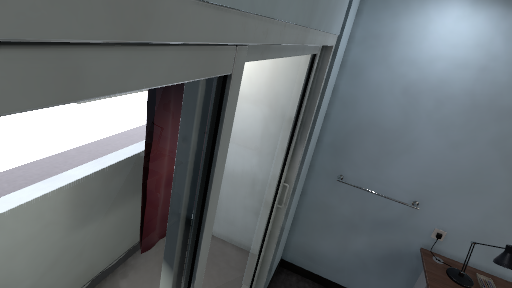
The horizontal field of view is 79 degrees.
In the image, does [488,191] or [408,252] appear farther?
[408,252]

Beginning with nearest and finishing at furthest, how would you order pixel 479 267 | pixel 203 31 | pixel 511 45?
pixel 203 31, pixel 511 45, pixel 479 267

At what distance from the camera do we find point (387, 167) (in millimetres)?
2319

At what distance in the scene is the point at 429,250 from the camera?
2.382 metres

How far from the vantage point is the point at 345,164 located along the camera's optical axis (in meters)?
2.429

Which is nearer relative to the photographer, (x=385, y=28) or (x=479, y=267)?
(x=385, y=28)

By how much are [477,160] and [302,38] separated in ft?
5.812

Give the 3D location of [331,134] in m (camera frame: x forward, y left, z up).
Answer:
(2.401, -0.588, 0.074)

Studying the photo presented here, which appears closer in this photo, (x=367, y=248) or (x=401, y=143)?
(x=401, y=143)

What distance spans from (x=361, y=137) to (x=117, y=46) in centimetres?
220.7

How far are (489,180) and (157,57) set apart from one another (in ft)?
8.019

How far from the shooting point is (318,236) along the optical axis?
2698 millimetres

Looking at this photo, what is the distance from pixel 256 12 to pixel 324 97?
1.440 meters

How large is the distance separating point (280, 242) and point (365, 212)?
2.392 feet

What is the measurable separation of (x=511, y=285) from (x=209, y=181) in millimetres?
2580

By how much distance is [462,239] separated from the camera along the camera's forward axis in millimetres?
2271

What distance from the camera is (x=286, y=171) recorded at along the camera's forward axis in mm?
2096

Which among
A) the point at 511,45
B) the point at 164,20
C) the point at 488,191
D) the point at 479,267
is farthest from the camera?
the point at 479,267

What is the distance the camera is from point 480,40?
74.84 inches

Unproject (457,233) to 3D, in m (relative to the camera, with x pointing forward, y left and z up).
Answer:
(2.272, -1.484, -0.659)

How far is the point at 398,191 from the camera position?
2340 millimetres

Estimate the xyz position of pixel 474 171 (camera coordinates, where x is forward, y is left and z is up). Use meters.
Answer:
(2.117, -1.499, -0.189)

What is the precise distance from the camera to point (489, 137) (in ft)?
6.655
